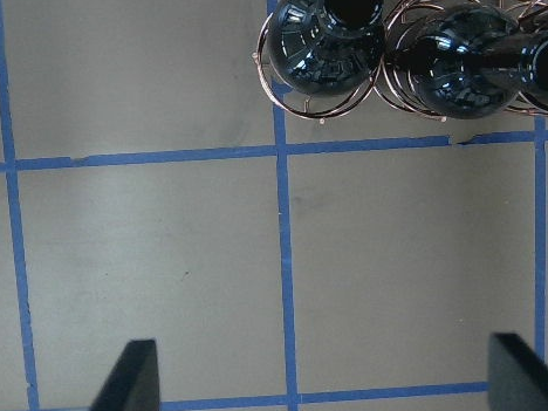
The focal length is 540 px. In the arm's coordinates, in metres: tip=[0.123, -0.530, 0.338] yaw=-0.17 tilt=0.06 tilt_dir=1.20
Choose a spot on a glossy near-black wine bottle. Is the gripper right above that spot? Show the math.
Glossy near-black wine bottle: pixel (438, 48)
Where the gripper would land: (289, 198)
Offset right in the picture: about 0.087 m
Offset up in the picture: about 0.110 m
Picture right, in the arm's axes = (cos(yaw), sin(yaw)) = (cos(-0.17), sin(-0.17)) = (0.986, -0.169)
Picture up, in the arm's axes = (-sin(yaw), cos(yaw)) = (0.169, 0.986)
Move = offset right * picture right + offset up * picture up = 0.087 * (0.986, -0.169) + 0.110 * (0.169, 0.986) = (0.104, 0.094) m
Target = tip + move = (0.123, -0.530) + (0.104, 0.094) = (0.227, -0.436) m
Distance to move = sqrt(0.104^2 + 0.094^2) = 0.140 m
Lined up (within 0.02 m)? 0.140 >= 0.02, so no
